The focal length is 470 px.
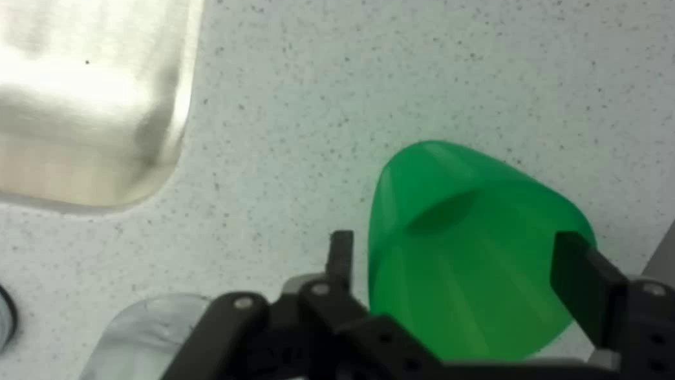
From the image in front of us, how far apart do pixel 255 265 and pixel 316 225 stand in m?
0.037

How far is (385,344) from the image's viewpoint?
91mm

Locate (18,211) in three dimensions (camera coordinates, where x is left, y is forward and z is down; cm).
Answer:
(14.1, 21.9, 1.0)

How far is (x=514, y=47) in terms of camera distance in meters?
0.202

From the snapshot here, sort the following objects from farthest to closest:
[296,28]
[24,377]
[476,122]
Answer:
[24,377], [476,122], [296,28]

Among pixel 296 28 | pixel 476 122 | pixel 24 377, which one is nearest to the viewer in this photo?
pixel 296 28

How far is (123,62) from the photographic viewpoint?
20.0cm

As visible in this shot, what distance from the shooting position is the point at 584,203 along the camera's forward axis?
23.8cm

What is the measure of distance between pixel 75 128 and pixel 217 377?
0.163 m

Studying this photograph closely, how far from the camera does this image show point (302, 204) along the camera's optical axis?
0.743ft

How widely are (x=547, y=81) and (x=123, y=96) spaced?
0.607 ft

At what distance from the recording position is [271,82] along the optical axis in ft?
0.663

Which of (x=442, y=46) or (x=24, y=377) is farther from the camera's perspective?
(x=24, y=377)

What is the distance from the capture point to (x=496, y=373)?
91 millimetres

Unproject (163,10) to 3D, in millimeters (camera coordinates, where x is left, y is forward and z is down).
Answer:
(68, 192, -71)

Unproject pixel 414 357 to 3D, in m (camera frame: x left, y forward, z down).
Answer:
(-0.015, 0.088, 0.031)

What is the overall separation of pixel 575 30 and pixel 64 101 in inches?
8.64

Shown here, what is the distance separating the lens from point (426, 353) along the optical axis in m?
0.089

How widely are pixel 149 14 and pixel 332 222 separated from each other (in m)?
0.118

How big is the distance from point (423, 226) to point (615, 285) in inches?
4.57

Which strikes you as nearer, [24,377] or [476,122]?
[476,122]

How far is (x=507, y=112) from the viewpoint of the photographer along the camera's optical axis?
214 millimetres

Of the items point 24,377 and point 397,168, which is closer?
point 397,168
